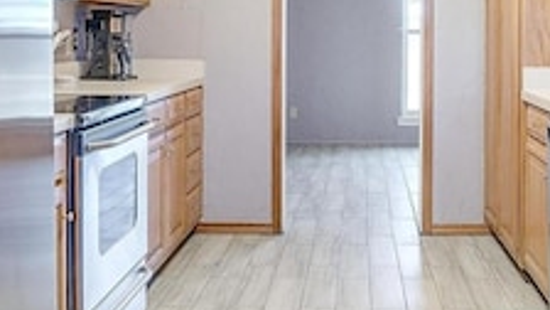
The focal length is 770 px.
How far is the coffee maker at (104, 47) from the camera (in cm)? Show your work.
Edge pixels: (107, 7), (107, 80)
True size ≈ 38.6 cm
Size in pixels = 80 − 7 = 73 px
Distance from the camera = focal length × true size ÷ size in pixels = 770 × 38.6 ÷ 73 = 407.2 cm
